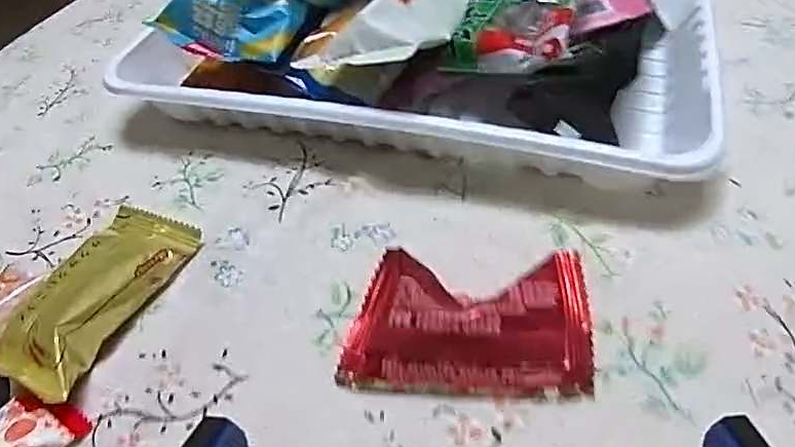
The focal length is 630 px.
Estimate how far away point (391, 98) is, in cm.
24.0
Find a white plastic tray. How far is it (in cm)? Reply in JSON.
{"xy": [667, 115], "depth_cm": 26.2}
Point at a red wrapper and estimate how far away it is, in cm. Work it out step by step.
Location: (416, 338)
Edges: (353, 321), (590, 325)
Apparent size = sqrt((590 - 353)**2 + (325 - 321)**2) = 237 px
Real size ~ 6.9 cm
Depth = focal length * real size / apparent size = 630 * 6.9 / 237 = 18.3 cm
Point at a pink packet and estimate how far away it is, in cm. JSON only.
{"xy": [16, 445], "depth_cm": 14.8}
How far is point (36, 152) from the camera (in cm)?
27.0
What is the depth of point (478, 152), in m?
0.235
